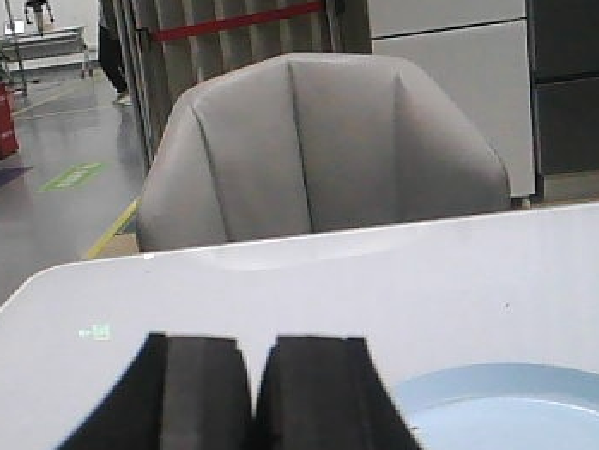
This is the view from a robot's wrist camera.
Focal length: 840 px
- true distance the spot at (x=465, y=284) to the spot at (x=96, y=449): 0.674 meters.
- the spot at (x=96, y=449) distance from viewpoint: 0.088 meters.
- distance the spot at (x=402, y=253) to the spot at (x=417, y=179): 0.321 meters.
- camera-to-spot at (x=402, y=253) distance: 0.840 meters.
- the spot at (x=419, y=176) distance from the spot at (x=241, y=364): 1.049 meters.
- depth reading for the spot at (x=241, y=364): 0.109 meters.
